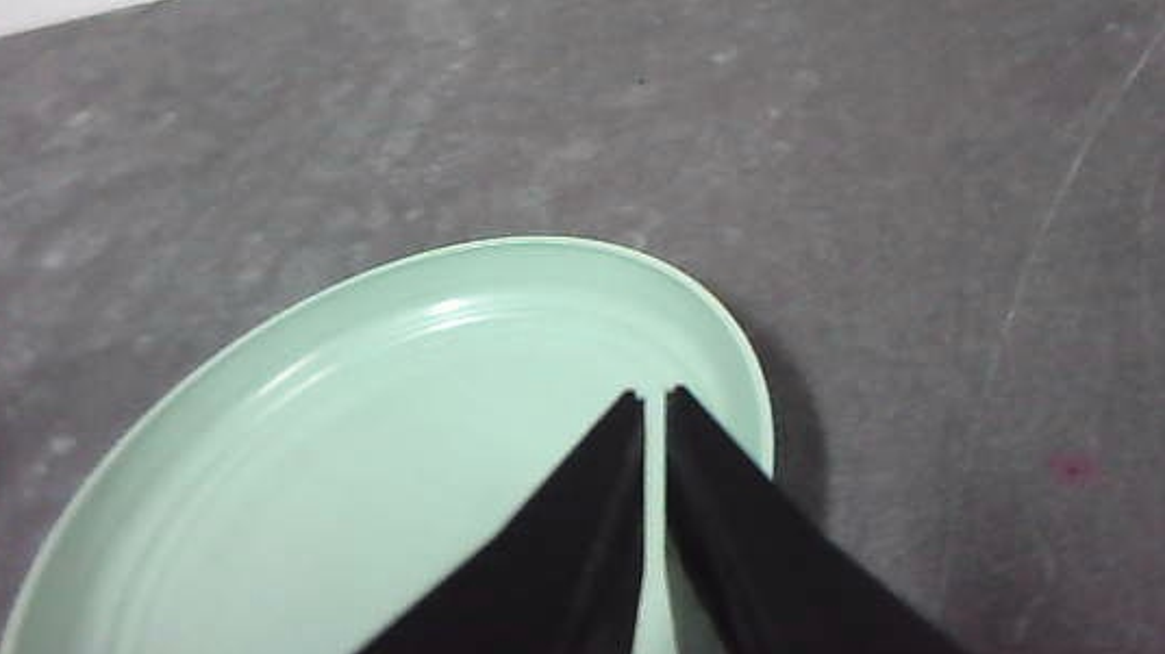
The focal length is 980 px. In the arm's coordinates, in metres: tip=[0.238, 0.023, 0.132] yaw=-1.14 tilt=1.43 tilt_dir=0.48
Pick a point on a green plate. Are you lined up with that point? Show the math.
Green plate: pixel (348, 494)
Spot straight below the gripper: below the picture
Offset right in the picture ≈ -0.125 m
Offset up in the picture ≈ 0.111 m
Picture right, in the arm's axes = (cos(yaw), sin(yaw)) = (cos(-1.14), sin(-1.14)) = (0.418, -0.909)
Picture up, in the arm's axes = (-sin(yaw), cos(yaw)) = (0.909, 0.418)
Move = offset right × picture right + offset up × picture up = -0.125 × (0.418, -0.909) + 0.111 × (0.909, 0.418) = (0.049, 0.160) m
Target = tip + move = (0.238, 0.023) + (0.049, 0.160) = (0.287, 0.183) m
Length of the move = √(0.049² + 0.160²) = 0.167 m
Lined up (within 0.02 m)? 0.167 ≥ 0.02, so no
